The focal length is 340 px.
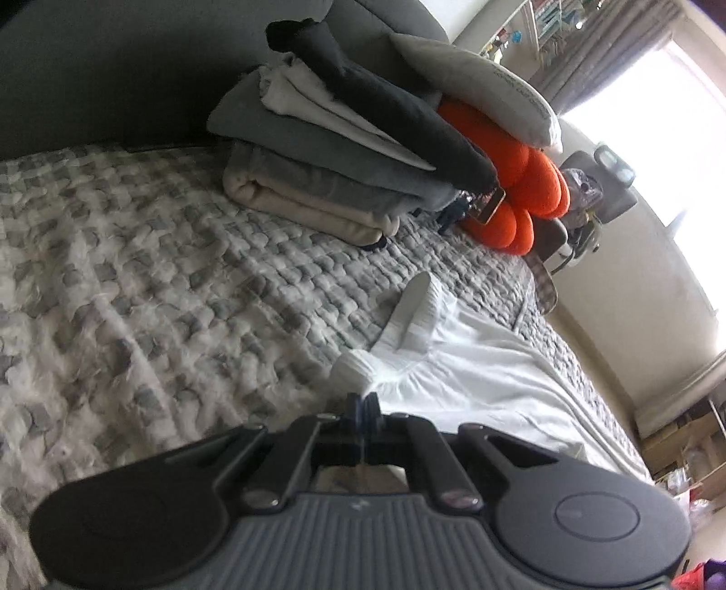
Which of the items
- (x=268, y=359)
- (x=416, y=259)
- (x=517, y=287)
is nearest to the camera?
(x=268, y=359)

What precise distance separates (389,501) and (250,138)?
27.8 centimetres

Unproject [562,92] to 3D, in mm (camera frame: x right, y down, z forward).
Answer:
(1266, -1411, 1470)

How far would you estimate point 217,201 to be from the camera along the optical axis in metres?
0.288

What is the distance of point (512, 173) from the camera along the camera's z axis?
0.546 metres

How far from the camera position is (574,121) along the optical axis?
1656mm

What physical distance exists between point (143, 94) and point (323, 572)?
0.393 m

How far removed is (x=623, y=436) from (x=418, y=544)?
66.0 cm

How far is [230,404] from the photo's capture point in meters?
0.176

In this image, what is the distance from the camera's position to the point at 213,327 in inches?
8.12

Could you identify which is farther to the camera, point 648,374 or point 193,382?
point 648,374

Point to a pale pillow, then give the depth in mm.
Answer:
(481, 91), 489 mm

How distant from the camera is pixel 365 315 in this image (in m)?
0.297

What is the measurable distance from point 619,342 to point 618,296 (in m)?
0.351

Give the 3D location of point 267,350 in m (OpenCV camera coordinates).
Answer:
(-0.059, 0.019, 0.213)

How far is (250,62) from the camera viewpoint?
30.4cm

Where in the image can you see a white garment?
[477, 377]

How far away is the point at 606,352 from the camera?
2.029 metres

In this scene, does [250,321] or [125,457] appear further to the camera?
[250,321]
